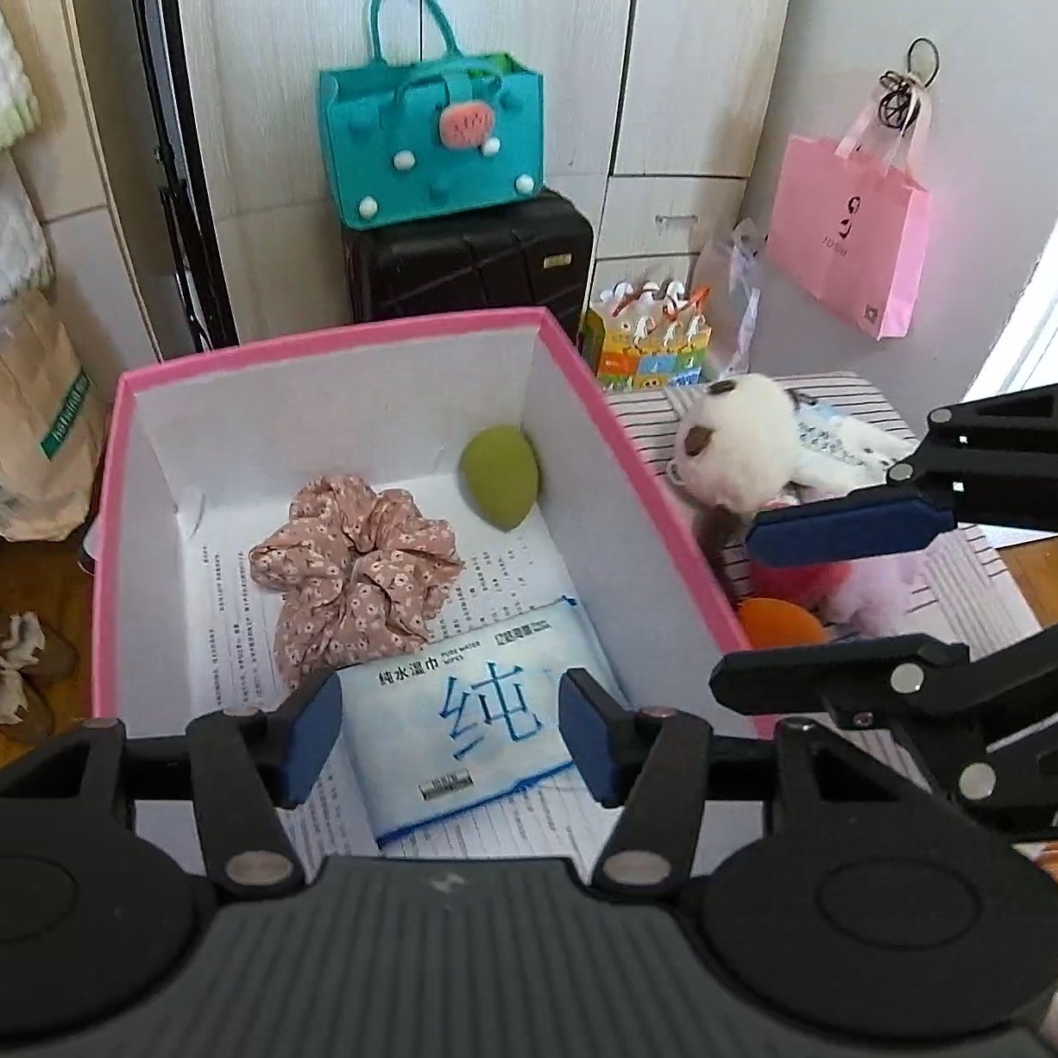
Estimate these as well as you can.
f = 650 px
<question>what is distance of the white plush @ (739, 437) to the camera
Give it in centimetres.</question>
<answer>About 32.5 centimetres</answer>
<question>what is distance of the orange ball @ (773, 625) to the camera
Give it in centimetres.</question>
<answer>About 28.5 centimetres</answer>
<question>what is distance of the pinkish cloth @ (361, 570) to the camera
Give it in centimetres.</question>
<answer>About 28.5 centimetres</answer>
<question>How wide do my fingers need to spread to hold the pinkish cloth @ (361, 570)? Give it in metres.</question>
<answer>About 0.087 metres</answer>
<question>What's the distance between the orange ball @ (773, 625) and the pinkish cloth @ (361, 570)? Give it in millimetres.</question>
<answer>About 200 millimetres</answer>
